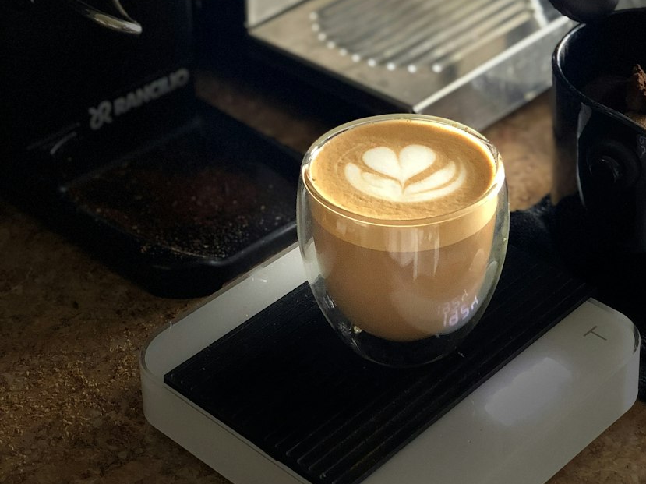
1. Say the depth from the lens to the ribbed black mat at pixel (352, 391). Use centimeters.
roughly 76.6 cm
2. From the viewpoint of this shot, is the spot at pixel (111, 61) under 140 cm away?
yep
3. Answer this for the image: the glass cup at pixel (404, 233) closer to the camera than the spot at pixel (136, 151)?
yep
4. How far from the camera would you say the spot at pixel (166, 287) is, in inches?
roughly 33.5 in
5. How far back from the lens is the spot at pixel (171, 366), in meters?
roughly 0.781 m
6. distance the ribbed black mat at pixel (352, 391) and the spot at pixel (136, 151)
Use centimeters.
roughly 21.3 cm
